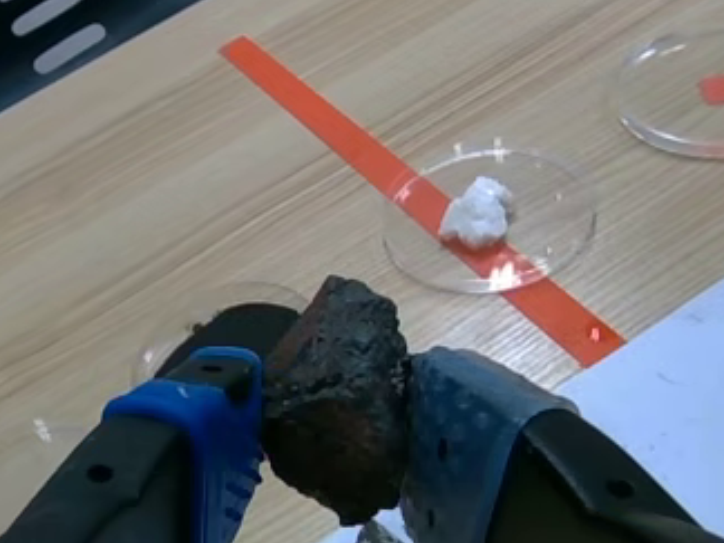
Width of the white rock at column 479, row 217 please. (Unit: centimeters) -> 2.7
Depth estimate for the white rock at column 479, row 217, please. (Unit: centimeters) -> 37.8
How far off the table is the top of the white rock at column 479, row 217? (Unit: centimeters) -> 1.6
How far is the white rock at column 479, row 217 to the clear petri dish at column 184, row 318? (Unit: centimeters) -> 13.8
